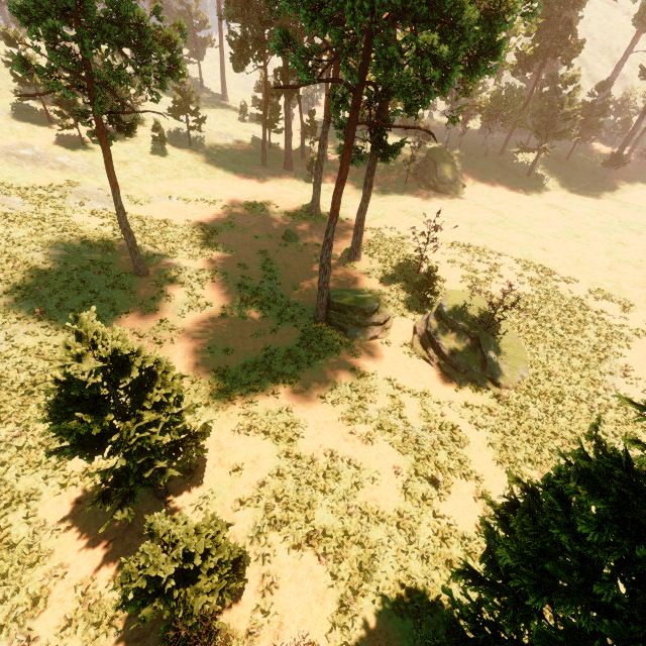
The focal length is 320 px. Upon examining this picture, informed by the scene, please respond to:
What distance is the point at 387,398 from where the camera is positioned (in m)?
19.2

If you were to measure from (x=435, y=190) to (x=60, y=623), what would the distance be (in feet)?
178

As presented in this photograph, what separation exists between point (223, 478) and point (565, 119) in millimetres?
62455

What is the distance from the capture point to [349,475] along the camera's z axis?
15.0 m

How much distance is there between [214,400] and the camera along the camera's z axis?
17.8 meters

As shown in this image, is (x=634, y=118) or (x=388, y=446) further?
(x=634, y=118)

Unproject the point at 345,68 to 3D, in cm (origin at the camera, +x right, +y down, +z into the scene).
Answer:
(84, -946, 1199)

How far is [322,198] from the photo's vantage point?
41.4m

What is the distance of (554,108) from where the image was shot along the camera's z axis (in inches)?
1897

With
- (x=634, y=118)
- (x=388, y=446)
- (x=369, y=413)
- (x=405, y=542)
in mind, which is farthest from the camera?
(x=634, y=118)

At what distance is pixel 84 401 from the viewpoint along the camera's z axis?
9.32 m

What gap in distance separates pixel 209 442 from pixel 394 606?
9965 mm

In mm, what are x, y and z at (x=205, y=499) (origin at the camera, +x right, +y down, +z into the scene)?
(-4881, 7311, 13406)

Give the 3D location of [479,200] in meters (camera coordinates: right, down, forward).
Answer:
(22.87, -17.87, 47.06)

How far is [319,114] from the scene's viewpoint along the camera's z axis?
262 feet

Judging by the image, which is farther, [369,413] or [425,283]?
[425,283]

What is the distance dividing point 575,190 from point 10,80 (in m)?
85.7

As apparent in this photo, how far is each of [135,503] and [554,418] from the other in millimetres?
21804

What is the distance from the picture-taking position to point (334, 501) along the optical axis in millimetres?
13938

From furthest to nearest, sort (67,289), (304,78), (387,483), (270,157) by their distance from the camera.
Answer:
(270,157) > (67,289) > (387,483) > (304,78)

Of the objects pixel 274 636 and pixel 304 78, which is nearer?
pixel 274 636

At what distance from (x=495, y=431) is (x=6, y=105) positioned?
201 feet

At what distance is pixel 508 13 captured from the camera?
37.7ft
